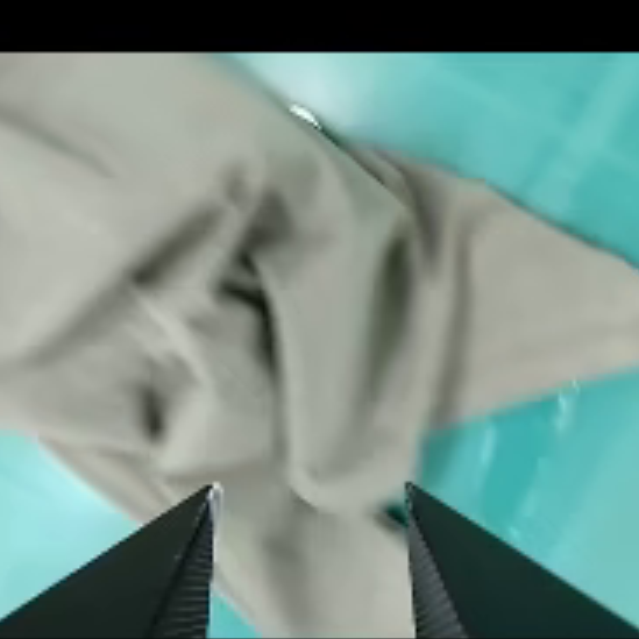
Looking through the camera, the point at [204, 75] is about 342 mm away.
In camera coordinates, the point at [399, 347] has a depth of 352 mm.
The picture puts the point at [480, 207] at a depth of 350 mm.
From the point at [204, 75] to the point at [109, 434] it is 170 mm.
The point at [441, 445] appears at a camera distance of 381 mm.
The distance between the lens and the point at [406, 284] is 348 mm.
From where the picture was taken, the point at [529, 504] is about 380 mm away.
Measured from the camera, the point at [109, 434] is 379 mm away.
